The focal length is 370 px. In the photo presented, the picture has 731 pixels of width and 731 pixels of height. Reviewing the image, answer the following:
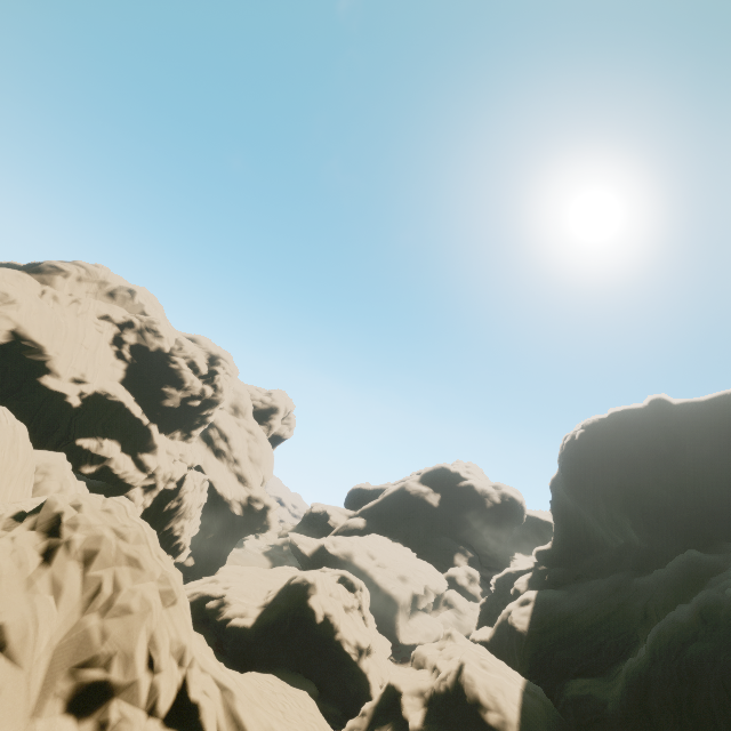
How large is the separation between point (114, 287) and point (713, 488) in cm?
8416

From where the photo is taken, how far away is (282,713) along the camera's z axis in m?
14.0

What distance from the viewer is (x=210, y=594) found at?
150ft

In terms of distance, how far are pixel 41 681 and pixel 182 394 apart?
50.9 m

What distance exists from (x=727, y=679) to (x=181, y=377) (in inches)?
2521

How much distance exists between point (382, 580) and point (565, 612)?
42620 mm

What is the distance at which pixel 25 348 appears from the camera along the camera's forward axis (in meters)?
40.7

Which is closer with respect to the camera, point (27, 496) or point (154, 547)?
point (154, 547)

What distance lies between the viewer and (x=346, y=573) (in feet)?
161

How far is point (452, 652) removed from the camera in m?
35.9

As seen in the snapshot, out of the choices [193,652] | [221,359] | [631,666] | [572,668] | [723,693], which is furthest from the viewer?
[221,359]

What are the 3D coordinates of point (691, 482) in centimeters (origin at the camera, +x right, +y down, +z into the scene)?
(3666, 1316, 4109)

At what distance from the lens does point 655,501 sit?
139ft

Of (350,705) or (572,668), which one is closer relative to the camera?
(572,668)

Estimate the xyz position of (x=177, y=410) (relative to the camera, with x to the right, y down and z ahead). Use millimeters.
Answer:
(-29430, 7067, 57250)

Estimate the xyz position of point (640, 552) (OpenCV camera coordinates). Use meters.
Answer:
(31.57, 21.46, 42.00)

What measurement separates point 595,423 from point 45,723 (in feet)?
192

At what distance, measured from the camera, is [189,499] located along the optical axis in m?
53.4

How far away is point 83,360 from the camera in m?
47.5

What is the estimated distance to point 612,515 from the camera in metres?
47.0

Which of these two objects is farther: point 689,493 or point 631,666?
point 689,493

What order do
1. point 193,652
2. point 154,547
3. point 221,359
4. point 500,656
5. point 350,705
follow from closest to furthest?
point 193,652
point 154,547
point 350,705
point 500,656
point 221,359

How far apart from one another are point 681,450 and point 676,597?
731 inches
